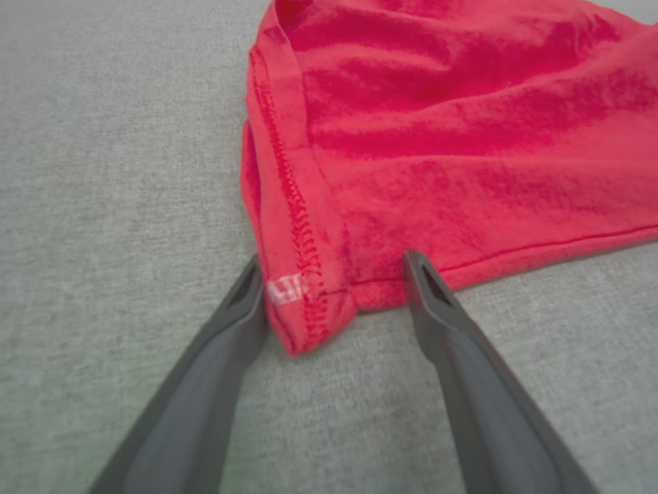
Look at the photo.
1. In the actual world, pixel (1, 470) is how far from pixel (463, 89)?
About 206 mm apart.
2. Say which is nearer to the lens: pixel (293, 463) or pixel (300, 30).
Pixel (293, 463), by the look of it.
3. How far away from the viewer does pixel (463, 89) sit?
Roughly 155 mm from the viewpoint.
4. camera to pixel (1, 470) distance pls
77 mm from the camera.
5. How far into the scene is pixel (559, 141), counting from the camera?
142 mm, roughly.
